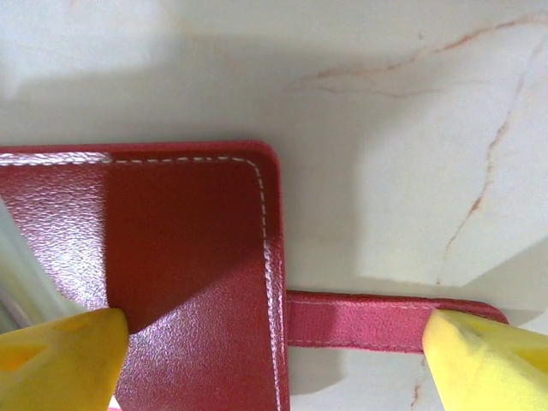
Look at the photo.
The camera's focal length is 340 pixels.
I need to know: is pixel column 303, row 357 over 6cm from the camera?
Yes
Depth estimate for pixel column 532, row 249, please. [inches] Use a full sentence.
The depth of pixel column 532, row 249 is 3.0in.
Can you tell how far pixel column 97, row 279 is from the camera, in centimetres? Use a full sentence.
The range from the camera to pixel column 97, row 279 is 8.6cm.
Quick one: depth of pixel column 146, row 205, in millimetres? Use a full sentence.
The camera sees pixel column 146, row 205 at a depth of 73mm.
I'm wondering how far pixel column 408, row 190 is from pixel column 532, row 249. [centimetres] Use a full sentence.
The Euclidean distance from pixel column 532, row 249 to pixel column 408, row 190 measures 3.5cm.
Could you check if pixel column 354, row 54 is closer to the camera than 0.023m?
No
